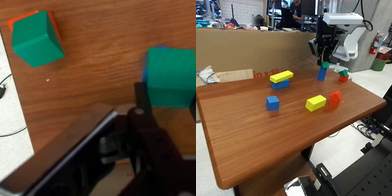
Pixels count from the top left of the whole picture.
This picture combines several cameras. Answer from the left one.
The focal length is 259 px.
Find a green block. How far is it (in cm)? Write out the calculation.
Pixel: (172, 67)
Edge pixels: (168, 107), (172, 48)
Apparent size = sqrt((172 - 168)^2 + (107 - 48)^2) = 59 px
True size: about 4.1 cm
Depth = focal length * true size / apparent size = 259 * 4.1 / 59 = 18.0 cm
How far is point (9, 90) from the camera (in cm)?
113.1
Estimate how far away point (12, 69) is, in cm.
26.6
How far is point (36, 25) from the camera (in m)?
0.209
